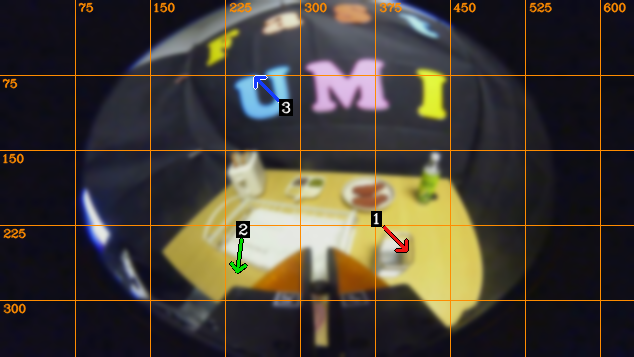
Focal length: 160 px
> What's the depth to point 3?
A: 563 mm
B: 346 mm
A
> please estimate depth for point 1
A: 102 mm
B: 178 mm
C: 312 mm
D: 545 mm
C
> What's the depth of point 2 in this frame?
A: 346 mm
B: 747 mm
A
